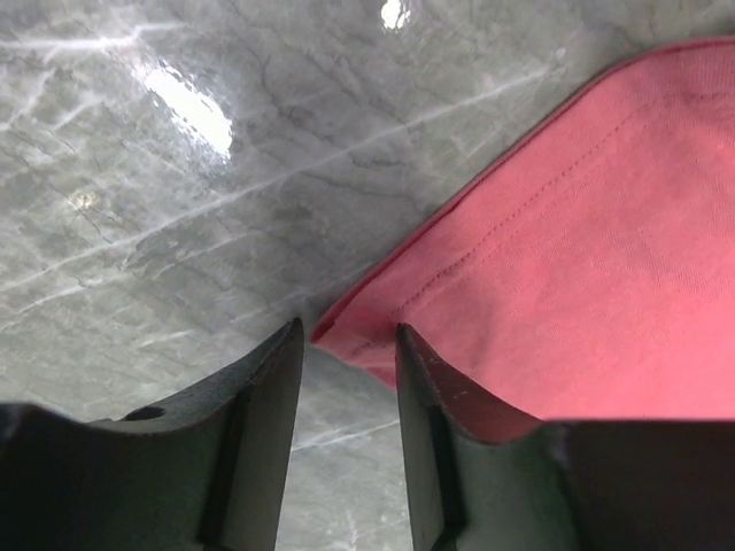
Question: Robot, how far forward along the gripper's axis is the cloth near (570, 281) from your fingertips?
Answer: 0.014 metres

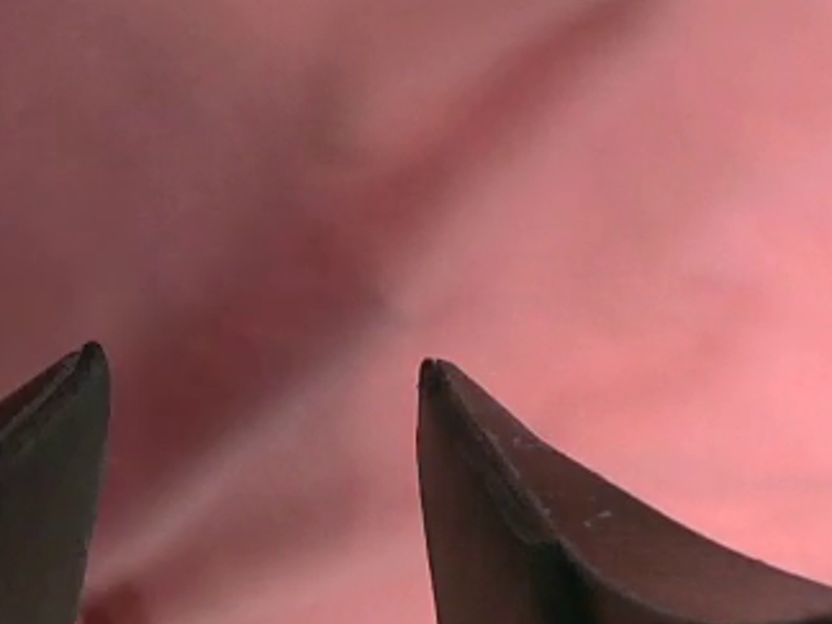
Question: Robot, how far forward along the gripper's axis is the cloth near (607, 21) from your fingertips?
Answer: 0.051 metres

